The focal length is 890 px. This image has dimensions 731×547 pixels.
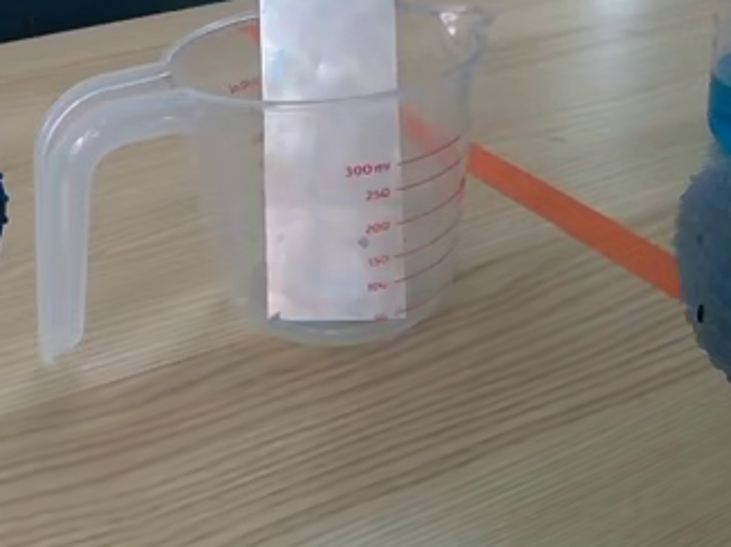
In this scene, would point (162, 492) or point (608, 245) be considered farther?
point (608, 245)

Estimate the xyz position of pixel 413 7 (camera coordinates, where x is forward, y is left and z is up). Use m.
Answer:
(0.282, -0.015, 0.086)

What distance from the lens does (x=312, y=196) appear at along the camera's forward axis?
23.8 centimetres

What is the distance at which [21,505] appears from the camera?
22.3 cm

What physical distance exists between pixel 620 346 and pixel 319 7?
0.141 metres

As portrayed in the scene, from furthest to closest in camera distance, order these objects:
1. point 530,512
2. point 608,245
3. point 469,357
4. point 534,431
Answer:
point 608,245 > point 469,357 > point 534,431 > point 530,512

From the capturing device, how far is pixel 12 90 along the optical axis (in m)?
0.495

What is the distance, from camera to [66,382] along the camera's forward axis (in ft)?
0.868

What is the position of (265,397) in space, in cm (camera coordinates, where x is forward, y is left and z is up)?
(25.8, 2.9, -3.6)

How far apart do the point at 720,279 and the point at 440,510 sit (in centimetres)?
12.7

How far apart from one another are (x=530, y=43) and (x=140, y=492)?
39.2cm

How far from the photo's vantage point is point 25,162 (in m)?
0.405

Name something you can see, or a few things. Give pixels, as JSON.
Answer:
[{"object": "plate", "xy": [328, 81]}]

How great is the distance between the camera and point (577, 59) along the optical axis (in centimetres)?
50.3

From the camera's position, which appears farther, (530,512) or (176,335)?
(176,335)

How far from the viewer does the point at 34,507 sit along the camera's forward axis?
8.75 inches

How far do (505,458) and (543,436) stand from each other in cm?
1.4

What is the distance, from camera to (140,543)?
0.698 ft
